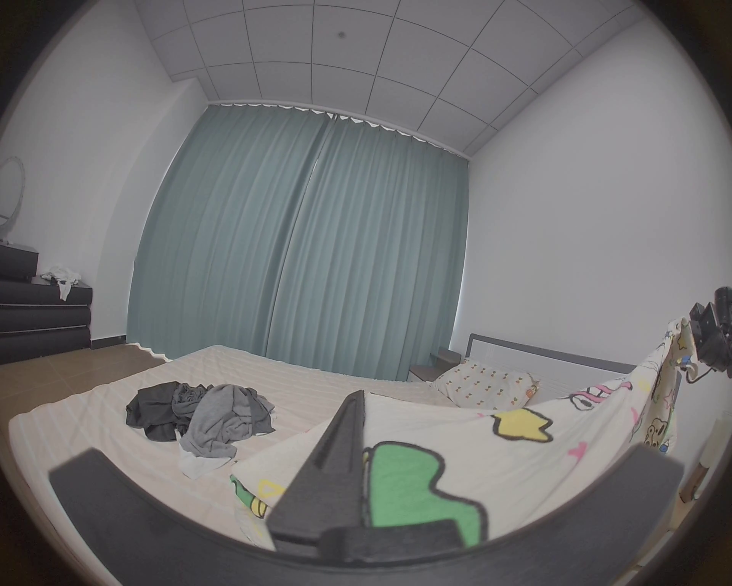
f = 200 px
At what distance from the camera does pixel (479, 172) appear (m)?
1.78

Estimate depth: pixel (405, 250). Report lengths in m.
1.78

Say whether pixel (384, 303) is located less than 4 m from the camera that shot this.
yes

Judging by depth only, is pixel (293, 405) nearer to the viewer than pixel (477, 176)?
yes

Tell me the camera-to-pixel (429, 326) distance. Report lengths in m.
1.81

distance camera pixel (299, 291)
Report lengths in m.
1.58

